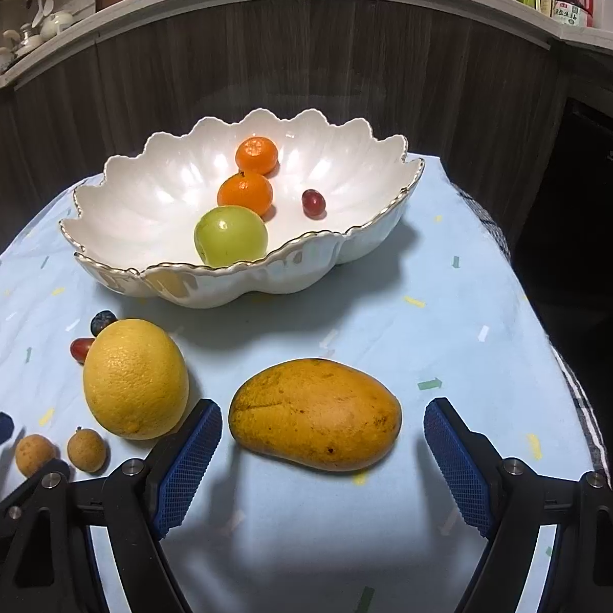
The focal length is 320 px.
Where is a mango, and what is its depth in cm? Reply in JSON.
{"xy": [315, 414], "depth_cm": 11.7}
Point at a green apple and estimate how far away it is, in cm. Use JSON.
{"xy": [230, 235], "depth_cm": 17.6}
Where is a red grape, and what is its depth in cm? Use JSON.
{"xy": [312, 200], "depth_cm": 25.0}
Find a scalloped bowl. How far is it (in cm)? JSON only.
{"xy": [215, 282], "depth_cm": 14.0}
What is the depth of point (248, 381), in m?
0.14
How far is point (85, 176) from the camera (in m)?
0.60
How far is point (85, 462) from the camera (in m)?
0.11
